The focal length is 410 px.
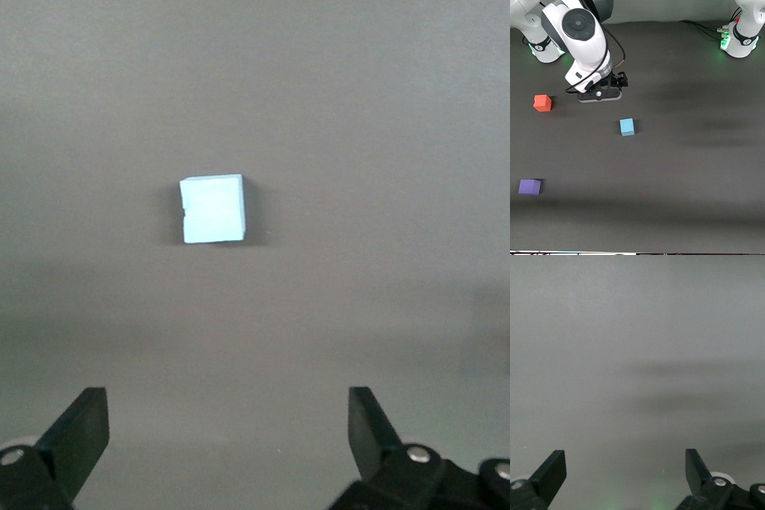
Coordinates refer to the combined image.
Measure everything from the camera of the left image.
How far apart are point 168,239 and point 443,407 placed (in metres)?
0.41

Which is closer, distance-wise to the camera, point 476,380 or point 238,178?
point 238,178

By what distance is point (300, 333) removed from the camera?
498 mm

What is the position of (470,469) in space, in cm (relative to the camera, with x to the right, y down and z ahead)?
(29.2, 29.0, 55.5)

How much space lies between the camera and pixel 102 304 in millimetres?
481

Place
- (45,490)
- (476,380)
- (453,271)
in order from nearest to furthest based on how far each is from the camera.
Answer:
(45,490)
(453,271)
(476,380)

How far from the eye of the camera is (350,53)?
42.0 centimetres

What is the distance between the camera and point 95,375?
19.84 inches

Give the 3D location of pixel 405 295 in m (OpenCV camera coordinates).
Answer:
(0.178, 0.047, 0.489)

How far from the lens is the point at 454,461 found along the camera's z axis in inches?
21.69

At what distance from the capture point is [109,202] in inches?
17.76

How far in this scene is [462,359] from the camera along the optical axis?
1.684ft

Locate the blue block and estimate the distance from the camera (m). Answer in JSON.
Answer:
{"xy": [213, 207], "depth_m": 0.400}

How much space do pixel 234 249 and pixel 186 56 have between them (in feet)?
0.68

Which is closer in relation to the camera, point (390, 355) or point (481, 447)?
point (390, 355)

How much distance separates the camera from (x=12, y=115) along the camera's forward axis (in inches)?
16.74

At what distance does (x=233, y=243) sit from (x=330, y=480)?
0.35 meters

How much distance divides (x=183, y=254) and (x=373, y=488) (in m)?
0.40
